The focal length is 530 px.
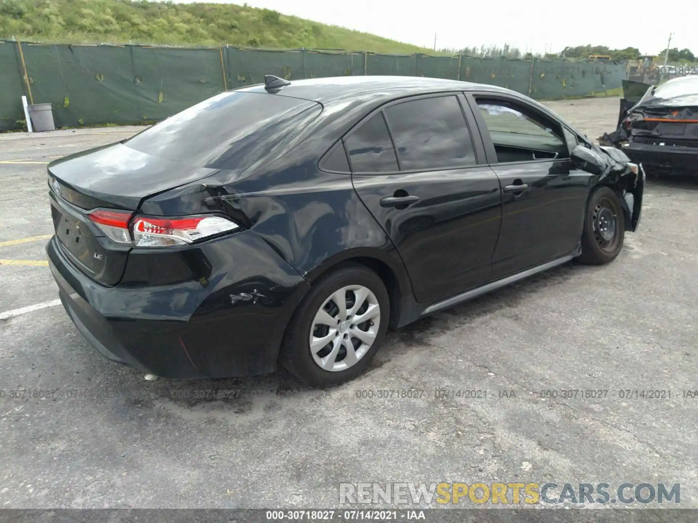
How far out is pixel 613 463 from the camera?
243 cm

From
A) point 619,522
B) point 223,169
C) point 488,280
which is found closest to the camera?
point 619,522

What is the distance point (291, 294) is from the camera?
2570 millimetres

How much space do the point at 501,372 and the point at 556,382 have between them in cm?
31

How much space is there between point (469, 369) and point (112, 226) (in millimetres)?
2103

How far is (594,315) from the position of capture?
3.91 meters

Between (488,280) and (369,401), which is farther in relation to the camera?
(488,280)

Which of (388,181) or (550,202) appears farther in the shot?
(550,202)

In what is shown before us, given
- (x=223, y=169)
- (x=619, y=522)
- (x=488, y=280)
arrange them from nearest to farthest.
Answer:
1. (x=619, y=522)
2. (x=223, y=169)
3. (x=488, y=280)

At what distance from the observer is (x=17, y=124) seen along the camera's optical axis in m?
14.6

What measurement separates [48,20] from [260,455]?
1680 inches

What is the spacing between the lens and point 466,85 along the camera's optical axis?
3609mm

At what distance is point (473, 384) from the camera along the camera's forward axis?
9.95ft

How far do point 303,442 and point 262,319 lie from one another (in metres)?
0.62

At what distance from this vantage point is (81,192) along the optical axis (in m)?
2.59

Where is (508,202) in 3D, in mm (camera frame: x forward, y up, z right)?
(3621, 400, 1079)

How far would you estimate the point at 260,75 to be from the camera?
1880cm

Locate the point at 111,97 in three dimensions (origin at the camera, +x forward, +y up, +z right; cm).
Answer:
(1588, 488, -706)

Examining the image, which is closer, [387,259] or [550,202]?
[387,259]

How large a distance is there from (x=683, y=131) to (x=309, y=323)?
6847 mm

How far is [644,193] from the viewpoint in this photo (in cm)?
777

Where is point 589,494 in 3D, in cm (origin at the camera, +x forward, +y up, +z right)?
(227, -99, 102)

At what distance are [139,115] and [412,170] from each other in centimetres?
1552
